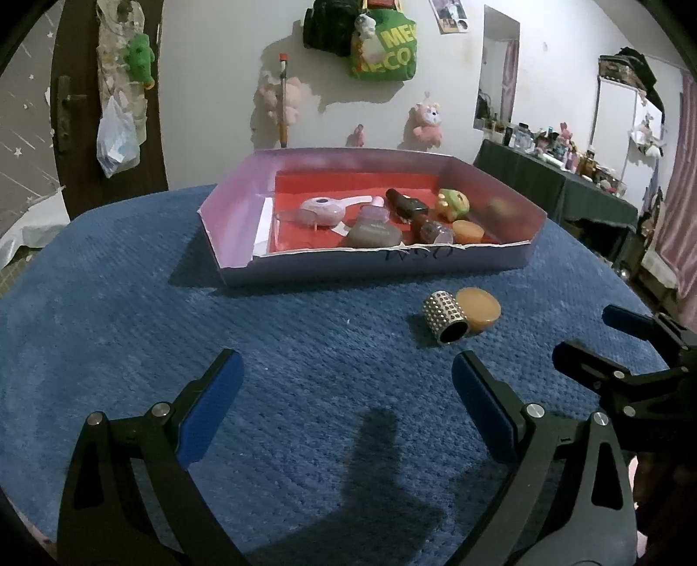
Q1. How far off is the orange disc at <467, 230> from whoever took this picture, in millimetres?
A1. 270

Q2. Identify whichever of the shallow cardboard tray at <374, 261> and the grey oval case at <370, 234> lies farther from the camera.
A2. grey oval case

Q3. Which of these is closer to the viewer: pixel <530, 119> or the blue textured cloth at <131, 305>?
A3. blue textured cloth at <131, 305>

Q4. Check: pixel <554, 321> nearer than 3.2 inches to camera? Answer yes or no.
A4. No

